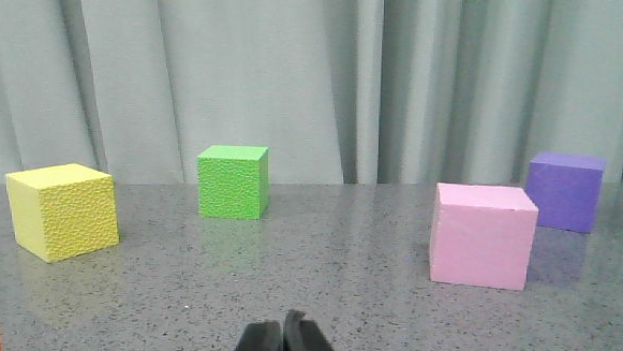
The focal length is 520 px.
Could a parallel gripper set to 14 centimetres close around the yellow cube @ column 62, row 209? Yes or no?
=> Yes.
